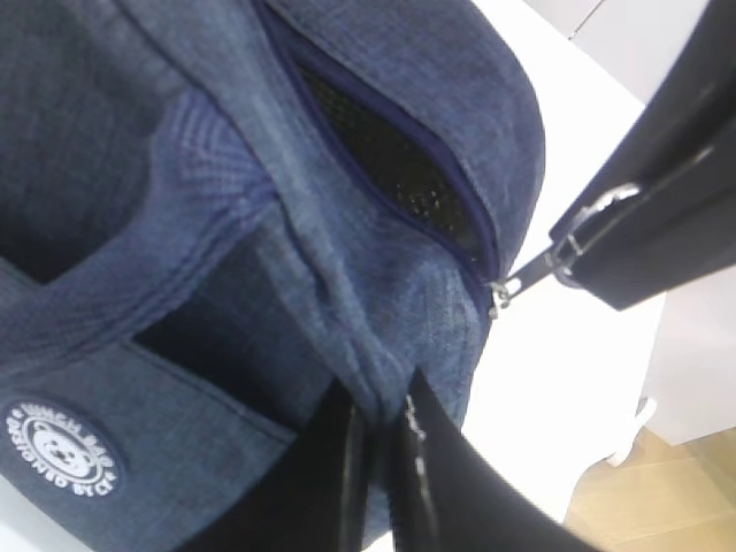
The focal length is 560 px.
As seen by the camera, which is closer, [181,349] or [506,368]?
[181,349]

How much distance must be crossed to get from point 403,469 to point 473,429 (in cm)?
20.3

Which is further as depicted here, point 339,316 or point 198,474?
point 198,474

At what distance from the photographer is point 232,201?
89 mm

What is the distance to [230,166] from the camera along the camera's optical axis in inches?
3.51

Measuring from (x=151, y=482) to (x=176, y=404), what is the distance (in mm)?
32

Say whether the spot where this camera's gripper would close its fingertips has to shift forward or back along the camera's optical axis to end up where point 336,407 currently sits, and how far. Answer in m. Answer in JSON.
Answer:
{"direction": "back", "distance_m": 0.024}

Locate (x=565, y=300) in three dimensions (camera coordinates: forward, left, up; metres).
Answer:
(0.360, -0.125, -0.027)

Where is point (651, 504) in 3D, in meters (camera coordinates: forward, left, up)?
(1.224, -0.607, -0.529)

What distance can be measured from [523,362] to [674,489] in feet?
4.011

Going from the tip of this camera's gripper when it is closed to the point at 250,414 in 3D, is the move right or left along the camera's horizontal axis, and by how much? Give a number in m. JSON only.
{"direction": "left", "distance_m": 0.027}

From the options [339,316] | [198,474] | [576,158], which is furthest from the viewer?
[576,158]

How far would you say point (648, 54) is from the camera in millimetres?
685

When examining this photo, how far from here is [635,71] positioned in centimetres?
70.1

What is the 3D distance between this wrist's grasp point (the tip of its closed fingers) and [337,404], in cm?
2.5

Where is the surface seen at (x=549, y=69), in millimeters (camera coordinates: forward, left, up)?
(549, -174, 181)

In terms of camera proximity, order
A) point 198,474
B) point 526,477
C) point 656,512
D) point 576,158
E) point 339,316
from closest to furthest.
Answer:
point 339,316 < point 198,474 < point 526,477 < point 576,158 < point 656,512

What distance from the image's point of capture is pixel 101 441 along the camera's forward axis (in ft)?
0.461

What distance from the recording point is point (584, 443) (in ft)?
0.988

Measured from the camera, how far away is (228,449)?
12.7 cm

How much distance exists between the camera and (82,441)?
0.143 metres

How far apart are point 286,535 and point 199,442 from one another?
2.84 inches

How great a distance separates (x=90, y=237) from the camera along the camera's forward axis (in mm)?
125

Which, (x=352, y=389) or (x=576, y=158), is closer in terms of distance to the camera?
(x=352, y=389)

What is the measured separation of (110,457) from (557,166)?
1.342 ft

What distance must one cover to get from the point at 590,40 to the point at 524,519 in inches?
28.21

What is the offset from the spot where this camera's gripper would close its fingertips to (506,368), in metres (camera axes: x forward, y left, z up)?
(0.183, -0.072, -0.028)
